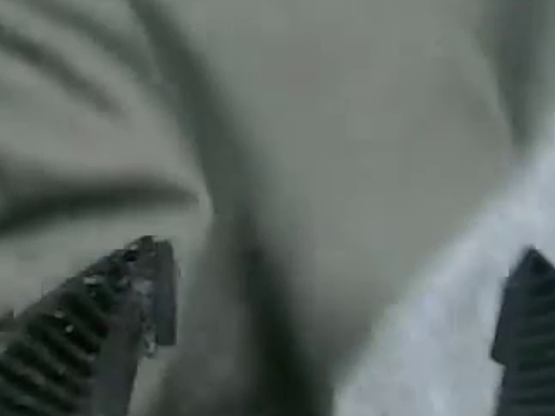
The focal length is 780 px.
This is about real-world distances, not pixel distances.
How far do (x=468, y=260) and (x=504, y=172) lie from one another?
0.024 metres

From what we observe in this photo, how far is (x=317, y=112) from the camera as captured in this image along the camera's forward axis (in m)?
0.163

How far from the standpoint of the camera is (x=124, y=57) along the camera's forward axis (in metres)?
0.157

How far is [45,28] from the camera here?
152 millimetres

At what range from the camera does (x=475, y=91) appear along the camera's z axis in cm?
17.3

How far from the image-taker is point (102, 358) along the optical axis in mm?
105

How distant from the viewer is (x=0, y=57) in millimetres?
153

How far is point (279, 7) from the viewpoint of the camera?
0.521ft

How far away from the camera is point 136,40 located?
156mm

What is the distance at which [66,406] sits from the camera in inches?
3.76

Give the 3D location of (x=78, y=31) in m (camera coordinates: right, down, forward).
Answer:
(-0.040, -0.036, 0.154)

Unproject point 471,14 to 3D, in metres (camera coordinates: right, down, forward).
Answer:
(0.041, -0.041, 0.168)

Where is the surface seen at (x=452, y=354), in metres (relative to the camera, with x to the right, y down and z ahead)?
(0.044, 0.037, 0.204)
